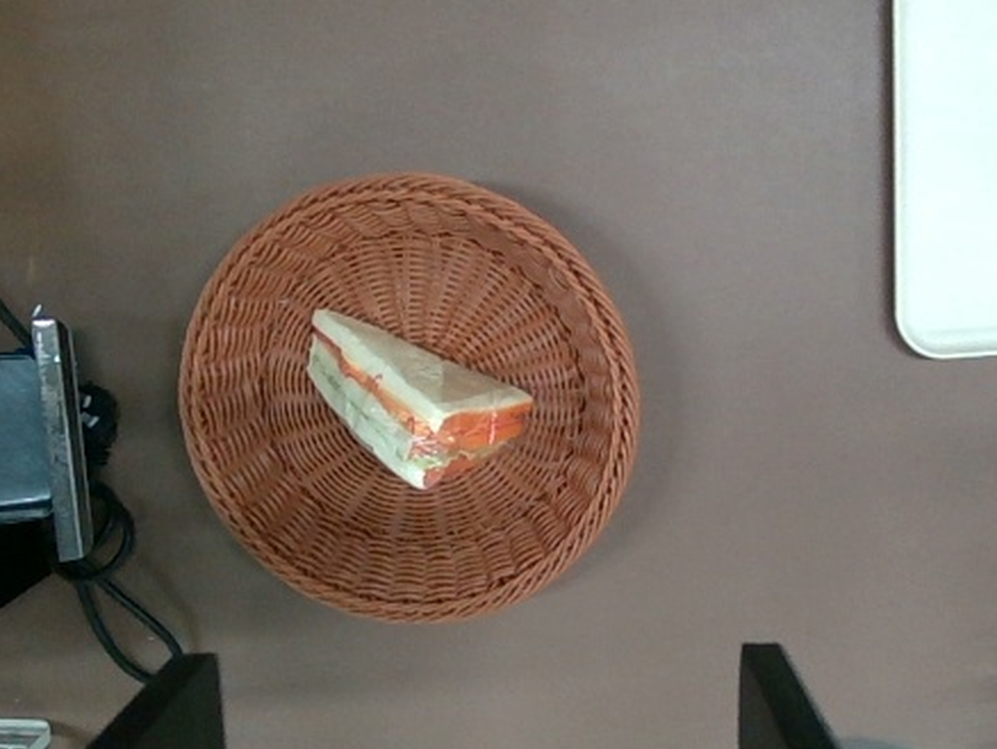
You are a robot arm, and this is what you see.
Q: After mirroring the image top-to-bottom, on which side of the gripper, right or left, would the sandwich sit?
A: Left
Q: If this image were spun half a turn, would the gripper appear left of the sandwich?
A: Yes
